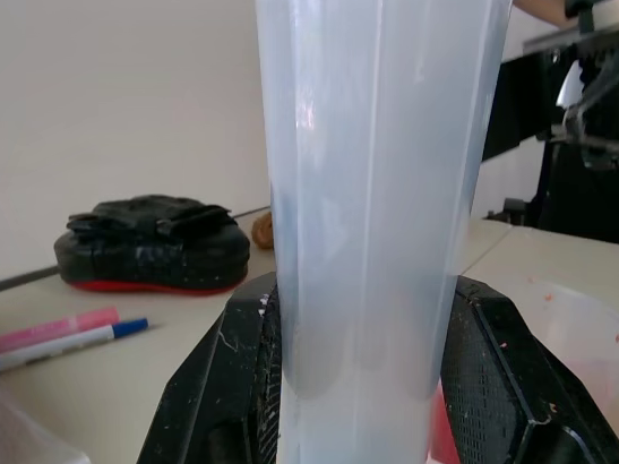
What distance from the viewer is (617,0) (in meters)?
0.14

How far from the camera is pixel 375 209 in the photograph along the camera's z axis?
2.82 inches

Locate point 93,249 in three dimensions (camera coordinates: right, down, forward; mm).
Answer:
(-231, 19, 474)

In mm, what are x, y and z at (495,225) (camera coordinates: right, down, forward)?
(326, -11, 776)

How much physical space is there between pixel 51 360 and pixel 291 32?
0.39 meters

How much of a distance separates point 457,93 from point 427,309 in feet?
0.12

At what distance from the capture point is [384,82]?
66 mm

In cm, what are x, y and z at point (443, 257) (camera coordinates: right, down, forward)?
(2.3, 0.4, 7.7)

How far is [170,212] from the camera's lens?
0.51 m

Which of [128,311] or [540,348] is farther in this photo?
[128,311]

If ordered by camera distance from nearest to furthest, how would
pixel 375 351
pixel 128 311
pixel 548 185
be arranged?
pixel 375 351
pixel 128 311
pixel 548 185

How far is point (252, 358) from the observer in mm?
65

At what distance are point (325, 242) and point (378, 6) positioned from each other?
0.04 meters

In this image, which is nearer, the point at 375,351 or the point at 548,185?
the point at 375,351

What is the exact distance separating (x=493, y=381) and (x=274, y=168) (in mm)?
49

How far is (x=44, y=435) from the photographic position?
0.891ft

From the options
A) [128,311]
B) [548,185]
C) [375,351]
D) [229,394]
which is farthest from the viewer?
[548,185]

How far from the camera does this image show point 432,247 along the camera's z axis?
2.96 inches

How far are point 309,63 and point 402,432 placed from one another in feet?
0.24

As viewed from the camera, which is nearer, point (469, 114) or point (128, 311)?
point (469, 114)

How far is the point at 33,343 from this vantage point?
1.220 ft

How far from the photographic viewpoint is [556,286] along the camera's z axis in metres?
0.27

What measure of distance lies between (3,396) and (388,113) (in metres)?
0.34
